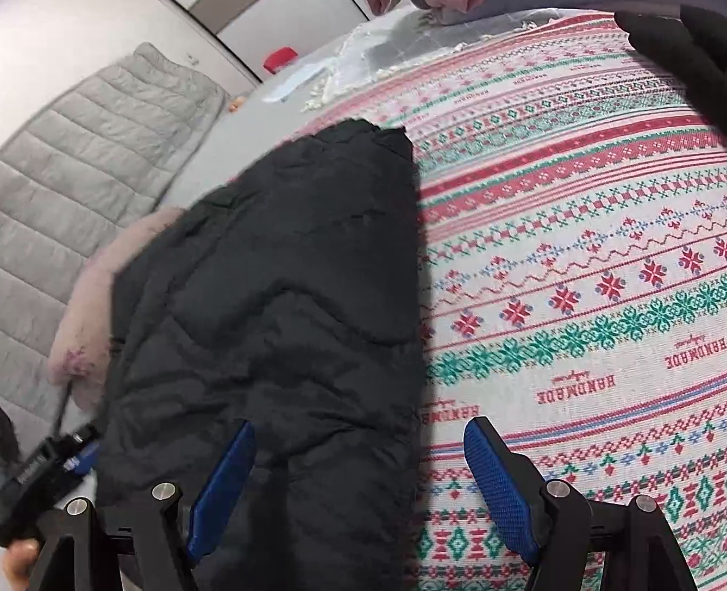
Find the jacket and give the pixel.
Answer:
[273,305]

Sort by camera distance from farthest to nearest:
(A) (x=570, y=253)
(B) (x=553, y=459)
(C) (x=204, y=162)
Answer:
(C) (x=204, y=162) > (A) (x=570, y=253) > (B) (x=553, y=459)

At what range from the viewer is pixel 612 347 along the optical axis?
127 millimetres

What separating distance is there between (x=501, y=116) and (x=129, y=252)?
501 mm

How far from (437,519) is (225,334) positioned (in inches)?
5.44

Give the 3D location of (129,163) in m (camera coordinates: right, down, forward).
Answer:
(-0.702, -0.420, 0.779)

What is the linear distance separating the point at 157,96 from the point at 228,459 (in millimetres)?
1352

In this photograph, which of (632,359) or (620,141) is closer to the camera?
(632,359)

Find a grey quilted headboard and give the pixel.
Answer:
(34, 224)

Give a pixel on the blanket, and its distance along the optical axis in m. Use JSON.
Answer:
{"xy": [604, 278], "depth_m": 0.144}

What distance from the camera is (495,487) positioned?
0.257ft

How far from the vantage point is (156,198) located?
2.789 feet

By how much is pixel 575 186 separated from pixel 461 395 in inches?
5.98

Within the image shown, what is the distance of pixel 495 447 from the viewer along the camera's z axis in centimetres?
8.6

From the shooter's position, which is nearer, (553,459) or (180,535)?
(180,535)

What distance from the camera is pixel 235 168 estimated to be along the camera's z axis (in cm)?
54.0

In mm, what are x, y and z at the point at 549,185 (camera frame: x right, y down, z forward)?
(120, -75, 188)

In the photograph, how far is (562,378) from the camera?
134mm

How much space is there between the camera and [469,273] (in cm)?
18.6

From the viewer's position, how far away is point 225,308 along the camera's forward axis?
159 millimetres
